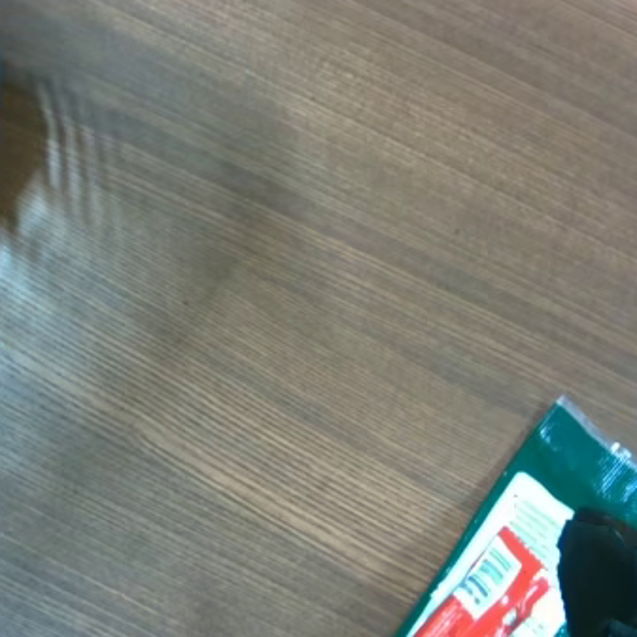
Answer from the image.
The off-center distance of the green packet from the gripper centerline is 6.1 inches right.
